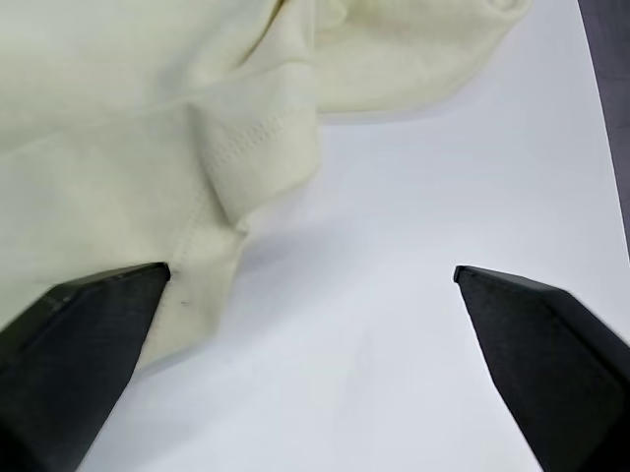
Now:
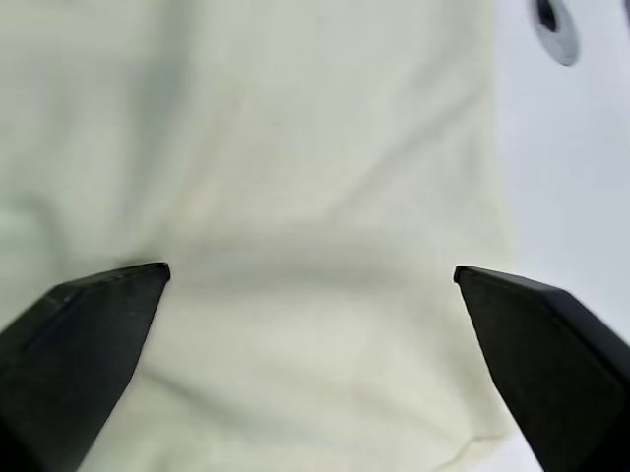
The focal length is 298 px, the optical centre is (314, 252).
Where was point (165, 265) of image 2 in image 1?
on the gripper
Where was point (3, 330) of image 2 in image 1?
on the gripper
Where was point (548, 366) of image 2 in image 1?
on the gripper
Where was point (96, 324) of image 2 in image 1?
on the gripper
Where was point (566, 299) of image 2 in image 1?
on the gripper
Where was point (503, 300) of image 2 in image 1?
on the gripper
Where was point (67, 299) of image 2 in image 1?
on the gripper
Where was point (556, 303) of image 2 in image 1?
on the gripper
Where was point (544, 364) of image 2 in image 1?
on the gripper
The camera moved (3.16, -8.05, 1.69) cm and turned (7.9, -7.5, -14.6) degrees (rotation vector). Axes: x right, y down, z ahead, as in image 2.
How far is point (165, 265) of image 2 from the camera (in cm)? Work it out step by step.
In image 1: it moves with the camera, so can't triangulate
Depth ≈ 9.0 cm
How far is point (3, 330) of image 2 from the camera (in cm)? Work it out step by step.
In image 1: it moves with the camera, so can't triangulate
Depth ≈ 5.3 cm
